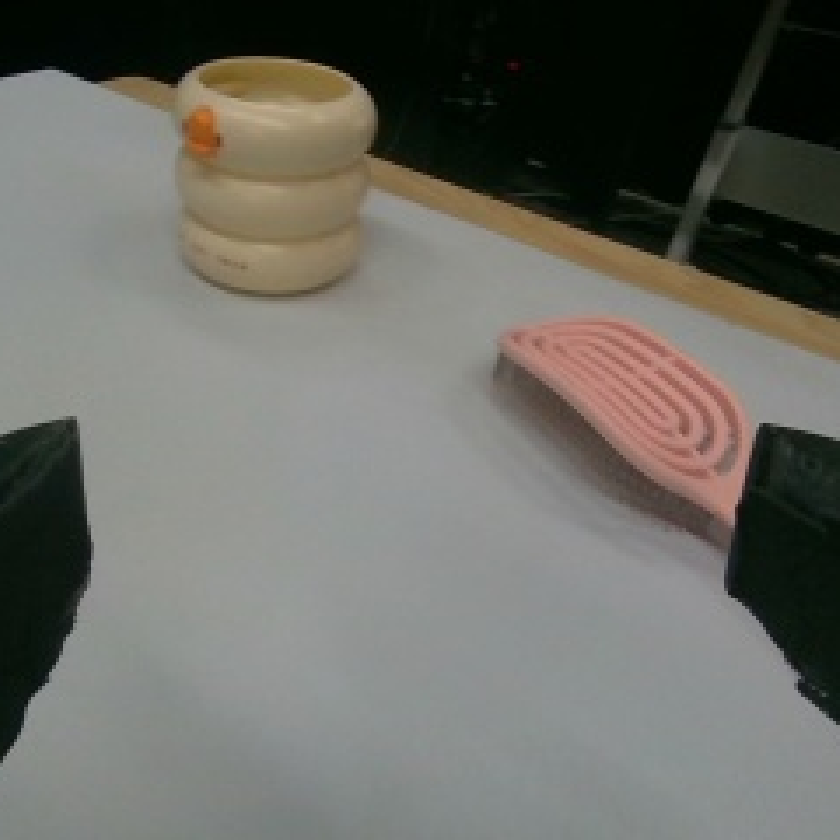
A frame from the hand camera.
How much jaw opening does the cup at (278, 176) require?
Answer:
Roughly 98 millimeters.
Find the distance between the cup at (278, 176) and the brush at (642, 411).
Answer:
Roughly 197 millimeters.
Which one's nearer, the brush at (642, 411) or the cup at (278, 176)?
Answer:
The brush.
